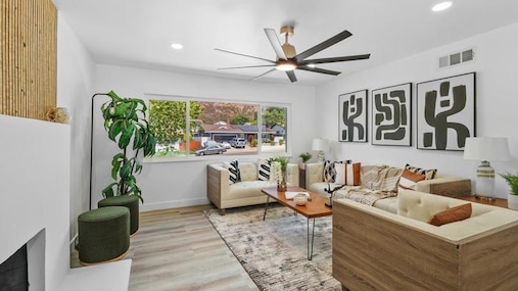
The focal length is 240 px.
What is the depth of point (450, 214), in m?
1.52
